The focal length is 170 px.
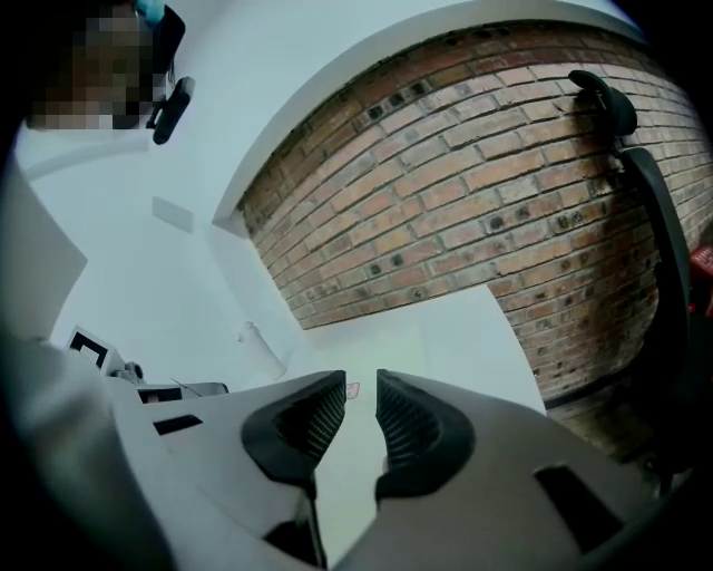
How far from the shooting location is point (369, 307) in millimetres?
623

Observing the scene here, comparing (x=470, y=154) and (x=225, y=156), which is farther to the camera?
(x=225, y=156)

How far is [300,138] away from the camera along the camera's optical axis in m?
0.47

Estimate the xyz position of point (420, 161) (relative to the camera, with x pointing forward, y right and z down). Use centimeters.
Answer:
(37.8, 16.5, -33.3)

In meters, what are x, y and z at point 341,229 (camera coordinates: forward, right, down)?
(0.548, -0.059, -0.188)

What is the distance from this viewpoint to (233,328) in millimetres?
610

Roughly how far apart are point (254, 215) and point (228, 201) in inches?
5.43

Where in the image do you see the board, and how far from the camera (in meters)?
[378,352], 0.415 meters

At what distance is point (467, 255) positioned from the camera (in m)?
0.42

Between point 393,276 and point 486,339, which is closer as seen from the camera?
point 486,339

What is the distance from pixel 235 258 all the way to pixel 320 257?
44.1cm

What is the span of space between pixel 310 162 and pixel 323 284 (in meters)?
0.46

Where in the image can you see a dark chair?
(672, 259)

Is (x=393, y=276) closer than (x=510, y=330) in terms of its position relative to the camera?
No

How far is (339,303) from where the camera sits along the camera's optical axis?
67.6 cm

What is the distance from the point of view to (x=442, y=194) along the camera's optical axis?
1.283ft

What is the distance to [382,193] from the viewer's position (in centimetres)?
45.3

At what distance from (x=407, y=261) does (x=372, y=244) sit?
121mm

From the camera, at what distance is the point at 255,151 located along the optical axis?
0.42 m
